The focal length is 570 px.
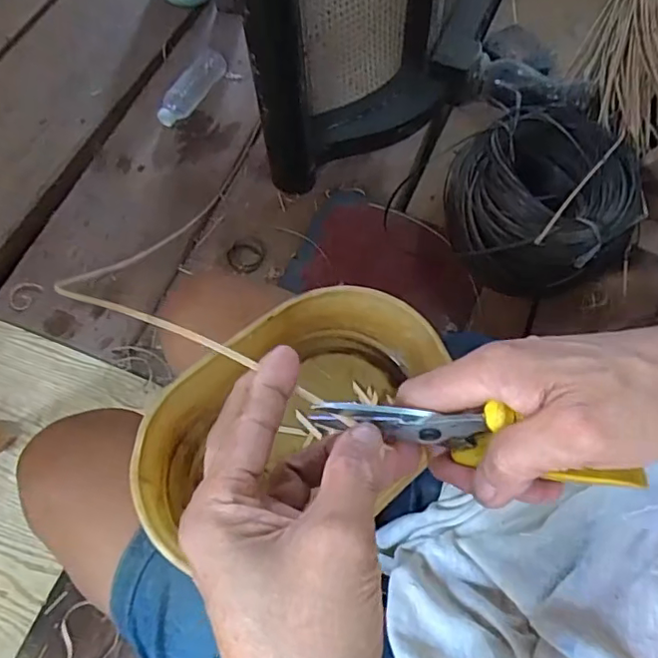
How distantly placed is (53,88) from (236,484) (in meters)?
1.16

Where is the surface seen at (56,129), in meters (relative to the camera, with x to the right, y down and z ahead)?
(-0.535, -0.393, 1.114)

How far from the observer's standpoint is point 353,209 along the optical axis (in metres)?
1.00

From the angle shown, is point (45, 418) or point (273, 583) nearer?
point (273, 583)

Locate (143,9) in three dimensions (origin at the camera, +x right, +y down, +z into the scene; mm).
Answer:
(-385, -661, 1175)

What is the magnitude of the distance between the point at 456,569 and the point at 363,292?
176mm

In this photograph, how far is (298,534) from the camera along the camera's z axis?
0.653 feet

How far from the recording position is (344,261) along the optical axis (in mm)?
934

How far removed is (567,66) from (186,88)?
73.0 centimetres

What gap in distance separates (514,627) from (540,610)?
0.061 feet

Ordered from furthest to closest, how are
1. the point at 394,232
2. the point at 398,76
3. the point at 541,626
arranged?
the point at 398,76 → the point at 394,232 → the point at 541,626

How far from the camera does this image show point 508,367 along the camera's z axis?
0.24 meters

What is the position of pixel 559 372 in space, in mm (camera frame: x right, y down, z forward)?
(92, 17, 225)

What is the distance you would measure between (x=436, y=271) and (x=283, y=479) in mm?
703

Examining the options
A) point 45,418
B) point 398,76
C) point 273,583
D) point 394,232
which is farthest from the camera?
point 398,76

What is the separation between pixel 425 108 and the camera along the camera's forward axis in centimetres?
106.5

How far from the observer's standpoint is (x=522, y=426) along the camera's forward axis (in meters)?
0.23

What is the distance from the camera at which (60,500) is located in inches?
13.70

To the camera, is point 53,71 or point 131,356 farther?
point 53,71

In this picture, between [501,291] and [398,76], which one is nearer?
[501,291]

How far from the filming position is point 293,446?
0.35 metres

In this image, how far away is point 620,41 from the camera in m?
1.05

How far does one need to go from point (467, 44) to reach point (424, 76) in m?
0.09
